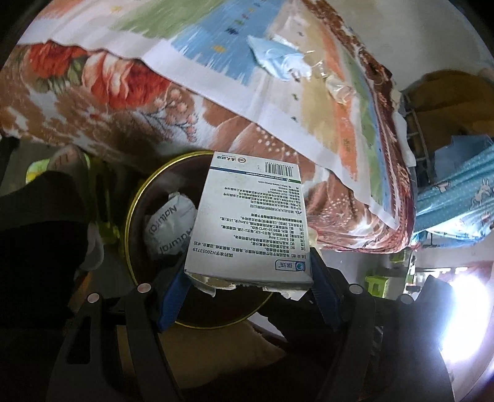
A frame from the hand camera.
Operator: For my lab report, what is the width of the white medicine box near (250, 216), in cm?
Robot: ~7.0 centimetres.
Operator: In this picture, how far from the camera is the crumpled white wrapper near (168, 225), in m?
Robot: ~0.371 metres.
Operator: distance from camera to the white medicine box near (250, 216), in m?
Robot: ~0.114 metres.
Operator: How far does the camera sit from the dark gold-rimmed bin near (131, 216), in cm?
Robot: ~17.5 centimetres.
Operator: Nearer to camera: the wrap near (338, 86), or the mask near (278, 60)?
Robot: The mask.
